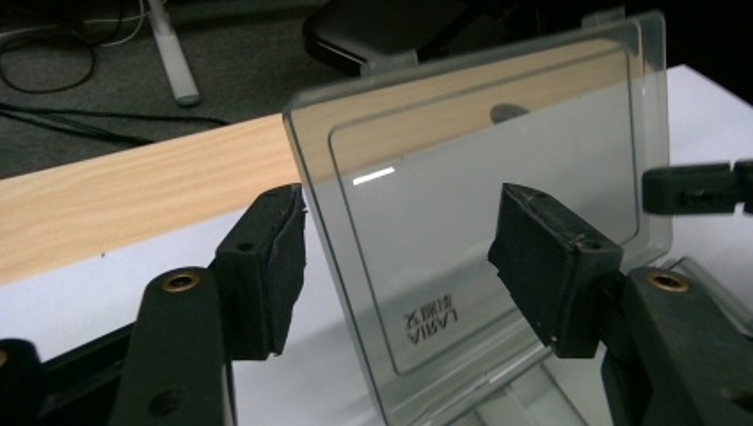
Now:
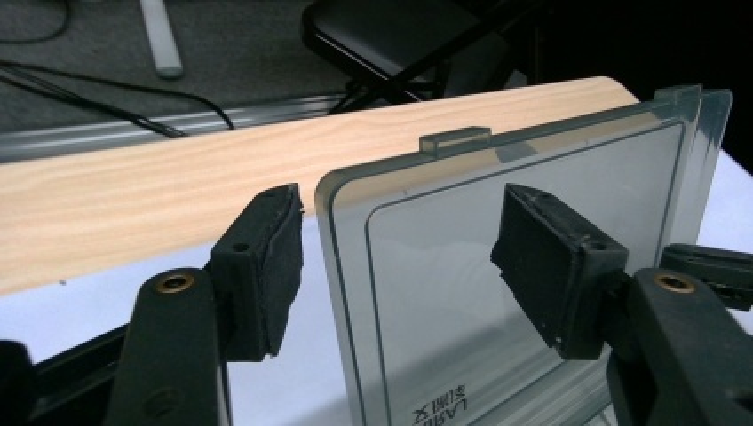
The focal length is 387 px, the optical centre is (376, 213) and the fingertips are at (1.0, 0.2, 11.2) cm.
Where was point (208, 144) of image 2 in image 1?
[218, 137]
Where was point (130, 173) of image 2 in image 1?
[152, 167]
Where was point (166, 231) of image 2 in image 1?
[188, 212]
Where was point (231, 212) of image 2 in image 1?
[245, 191]
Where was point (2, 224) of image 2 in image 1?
[50, 217]
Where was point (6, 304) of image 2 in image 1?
[53, 277]
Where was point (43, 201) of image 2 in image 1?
[83, 195]
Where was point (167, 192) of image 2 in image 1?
[187, 179]
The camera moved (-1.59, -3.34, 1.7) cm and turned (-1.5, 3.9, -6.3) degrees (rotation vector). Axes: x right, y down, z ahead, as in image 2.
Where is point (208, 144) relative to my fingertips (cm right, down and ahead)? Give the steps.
Match in image 1: (218, 137)
Lens distortion: small
Without the rotation = (218, 137) rotated by (1.5, -3.9, 6.3) degrees = (196, 105)
Shift in y = 105 - 144 = -39 px
Pixels from centre = 105 - 213 = -108 px
Depth = (focal length * move down - pixels from centre * move ahead) / shift = (387 * (-3.34) - (-108) * 1.7) / (-39) = (-1292.58 - (-183.6)) / (-39) = -1108.98 / (-39) = 28.4 cm
Right of the camera = (x - centre x) * depth / focal length = (208 - 376) * 28.4 / 387 = -12.3 cm
Down from the camera = (y - centre y) * depth / focal length = (144 - 213) * 28.4 / 387 = -5.1 cm
From the fingertips = (right, down, depth) - fingertips = (-12.3, -5.1, 28.4) - (1.0, 0.2, 11.2) = (-13.3, -5.3, 17.2) cm
Between the fingers? no
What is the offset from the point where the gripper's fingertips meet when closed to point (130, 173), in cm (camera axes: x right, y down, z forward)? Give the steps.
Match in image 1: (152, 167)
Lens distortion: small
Without the rotation = (152, 167) rotated by (1.5, -3.9, 6.3) degrees = (122, 128)
Shift in y = 128 - 173 = -45 px
Pixels from centre = 128 - 213 = -85 px
Depth = (focal length * move down - pixels from centre * move ahead) / shift = (387 * (-3.34) - (-85) * 1.7) / (-45) = (-1292.58 - (-144.5)) / (-45) = -1148.08 / (-45) = 25.5 cm
Right of the camera: about -16.4 cm
Down from the camera: about -2.7 cm
From the fingertips = (right, down, depth) - fingertips = (-16.4, -2.7, 25.5) - (1.0, 0.2, 11.2) = (-17.4, -2.9, 14.3) cm
Between the fingers? no
